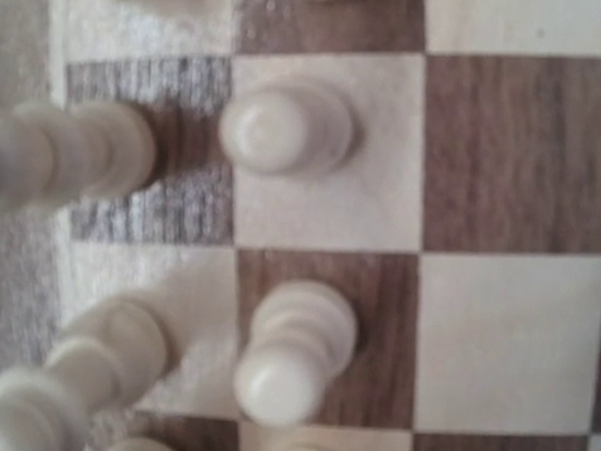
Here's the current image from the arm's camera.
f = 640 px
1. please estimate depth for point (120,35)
10.1 cm
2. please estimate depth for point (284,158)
7.2 cm
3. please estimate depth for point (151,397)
11.2 cm
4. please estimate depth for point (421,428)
10.4 cm
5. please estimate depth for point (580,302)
9.6 cm
